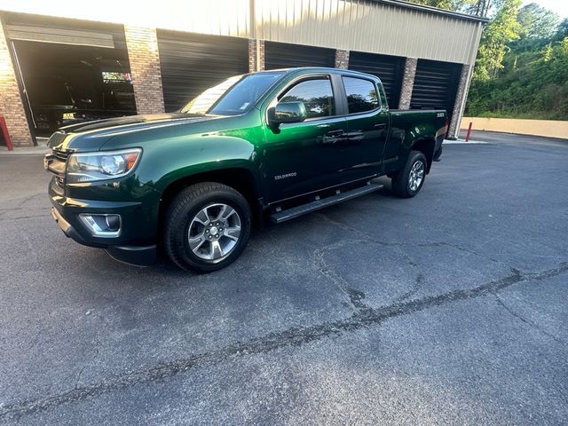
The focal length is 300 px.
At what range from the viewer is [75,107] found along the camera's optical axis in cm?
1288

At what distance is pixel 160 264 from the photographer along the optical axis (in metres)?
3.22

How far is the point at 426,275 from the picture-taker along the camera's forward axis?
3.11m

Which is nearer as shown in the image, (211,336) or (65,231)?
(211,336)

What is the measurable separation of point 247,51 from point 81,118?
772cm

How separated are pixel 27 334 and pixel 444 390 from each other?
2.89 m

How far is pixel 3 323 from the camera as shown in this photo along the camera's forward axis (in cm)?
232

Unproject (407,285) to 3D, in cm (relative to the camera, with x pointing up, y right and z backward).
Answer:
(-70, 120, -294)

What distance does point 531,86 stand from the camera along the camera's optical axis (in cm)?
2620

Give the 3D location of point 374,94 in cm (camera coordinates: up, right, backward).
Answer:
(176, 135, -448)

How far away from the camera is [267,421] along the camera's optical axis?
5.45ft

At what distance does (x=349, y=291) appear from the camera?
9.23ft

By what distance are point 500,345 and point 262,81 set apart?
11.1 ft

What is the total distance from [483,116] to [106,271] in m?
34.6

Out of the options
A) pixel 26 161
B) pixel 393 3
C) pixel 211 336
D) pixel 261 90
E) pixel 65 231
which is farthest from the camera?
pixel 393 3

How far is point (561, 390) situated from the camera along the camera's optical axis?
6.12 feet

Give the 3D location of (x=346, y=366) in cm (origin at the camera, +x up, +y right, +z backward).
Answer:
(-102, 42, -201)

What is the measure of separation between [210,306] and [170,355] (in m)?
0.56

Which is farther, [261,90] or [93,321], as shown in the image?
[261,90]

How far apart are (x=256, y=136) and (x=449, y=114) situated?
16024 millimetres

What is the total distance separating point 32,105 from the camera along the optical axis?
12398 millimetres

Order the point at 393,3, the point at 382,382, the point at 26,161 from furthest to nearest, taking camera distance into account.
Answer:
the point at 393,3, the point at 26,161, the point at 382,382

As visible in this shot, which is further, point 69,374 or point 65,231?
point 65,231
